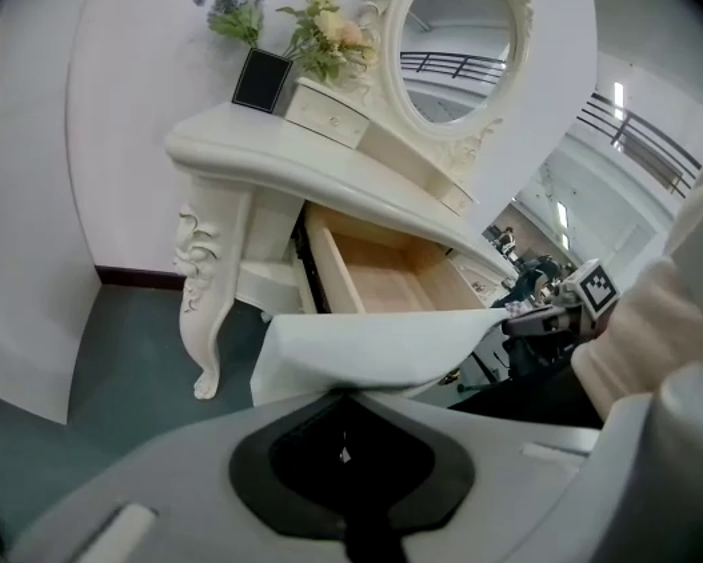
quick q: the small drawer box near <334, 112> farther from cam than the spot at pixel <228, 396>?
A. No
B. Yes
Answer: A.
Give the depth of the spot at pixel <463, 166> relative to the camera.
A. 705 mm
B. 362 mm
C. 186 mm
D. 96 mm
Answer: A.
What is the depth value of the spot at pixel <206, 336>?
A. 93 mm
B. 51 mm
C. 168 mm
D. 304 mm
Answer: D.
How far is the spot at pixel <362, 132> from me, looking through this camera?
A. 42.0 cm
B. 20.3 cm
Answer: A.
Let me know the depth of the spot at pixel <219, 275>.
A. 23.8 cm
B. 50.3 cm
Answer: A.
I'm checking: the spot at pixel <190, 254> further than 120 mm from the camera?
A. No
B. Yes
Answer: B.
